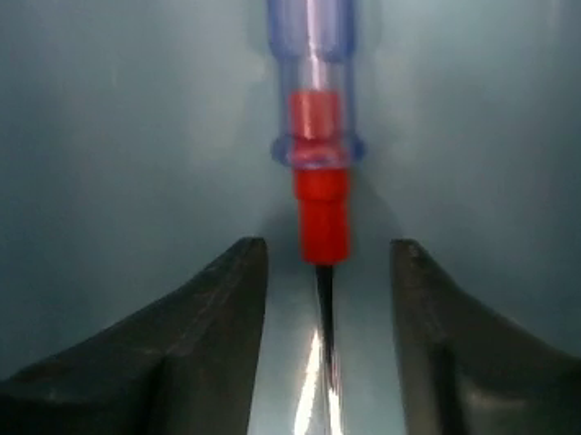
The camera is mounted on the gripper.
1. Point 272,375 and point 485,282: distance, in cm? No need to be exact.
5 centimeters
2. Determine whether point 346,26 is located at a distance greater than 10 centimeters from the camera. Yes or no?
yes
3. Estimate the camera's range to point 485,282. Answer in cm. No need to be exact.
14 centimeters
4. Estimate, in the real 3D scene, the distance from point 179,201 to point 346,26. Answer in cm. No need to be exact.
5 centimeters
